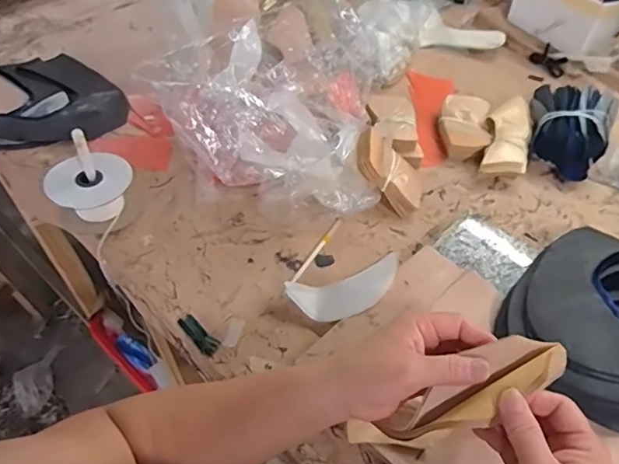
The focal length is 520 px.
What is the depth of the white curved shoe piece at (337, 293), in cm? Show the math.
Edge pixels: (286, 295), (398, 262)
Physical size ≈ 12.8 cm
Size in the image = √((398 − 286)² + (295 − 262)²) = 117 px
Depth = focal length × physical size / size in the image = 520 × 12.8 / 117 = 56.9 cm
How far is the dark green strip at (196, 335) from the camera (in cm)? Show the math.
Edge pixels: (179, 318), (215, 352)
Physical size ≈ 5.2 cm
Size in the image = √((215 − 179)² + (352 − 318)²) = 50 px
Depth = focal length × physical size / size in the image = 520 × 5.2 / 50 = 54.1 cm
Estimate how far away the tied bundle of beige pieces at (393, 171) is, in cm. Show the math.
Edge pixels: (359, 136), (418, 208)
Physical size ≈ 11.5 cm
Size in the image = √((418 − 359)² + (208 − 136)²) = 93 px
Depth = focal length × physical size / size in the image = 520 × 11.5 / 93 = 64.3 cm
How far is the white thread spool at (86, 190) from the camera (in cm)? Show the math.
Edge pixels: (42, 181), (132, 181)
Physical size ≈ 10.6 cm
Size in the image = 132 − 42 = 90 px
Depth = focal length × physical size / size in the image = 520 × 10.6 / 90 = 61.2 cm
